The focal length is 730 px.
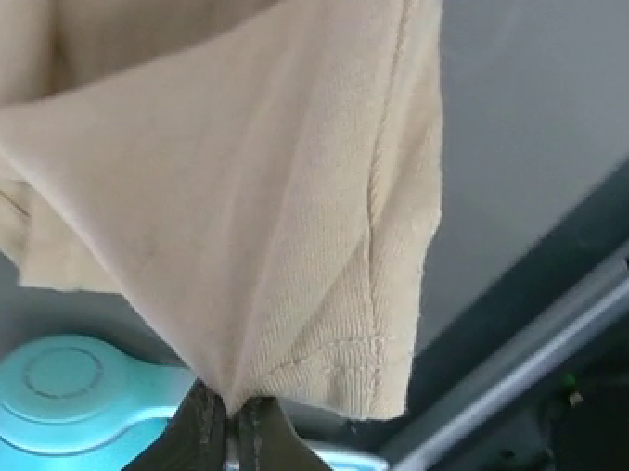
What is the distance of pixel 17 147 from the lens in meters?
0.227

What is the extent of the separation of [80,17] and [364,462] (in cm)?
23.2

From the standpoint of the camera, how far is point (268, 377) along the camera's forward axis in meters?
0.132

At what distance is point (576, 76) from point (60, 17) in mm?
169

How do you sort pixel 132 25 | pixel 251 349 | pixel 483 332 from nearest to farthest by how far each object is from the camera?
1. pixel 251 349
2. pixel 132 25
3. pixel 483 332

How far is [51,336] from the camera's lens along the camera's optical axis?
337 millimetres

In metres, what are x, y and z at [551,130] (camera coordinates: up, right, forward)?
(0.035, 0.079, 0.258)

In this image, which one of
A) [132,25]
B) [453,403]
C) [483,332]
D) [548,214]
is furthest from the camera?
[453,403]

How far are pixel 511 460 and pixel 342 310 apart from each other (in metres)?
0.252

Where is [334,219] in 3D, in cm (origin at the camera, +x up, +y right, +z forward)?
(0.2, 0.3, 12.6)

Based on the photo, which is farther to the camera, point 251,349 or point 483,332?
point 483,332

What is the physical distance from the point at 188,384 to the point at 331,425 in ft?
0.261

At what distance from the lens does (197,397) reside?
0.419ft

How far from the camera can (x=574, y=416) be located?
303 mm

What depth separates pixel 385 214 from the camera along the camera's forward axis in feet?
0.424

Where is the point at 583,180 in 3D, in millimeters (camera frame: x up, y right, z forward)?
(18, 93, 269)

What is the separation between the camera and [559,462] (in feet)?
0.979

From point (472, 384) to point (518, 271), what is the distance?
0.235 ft

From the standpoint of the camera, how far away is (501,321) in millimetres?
319

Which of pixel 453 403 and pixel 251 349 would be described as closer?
pixel 251 349

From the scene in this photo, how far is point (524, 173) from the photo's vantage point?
0.268 metres

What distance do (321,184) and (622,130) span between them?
16.7cm
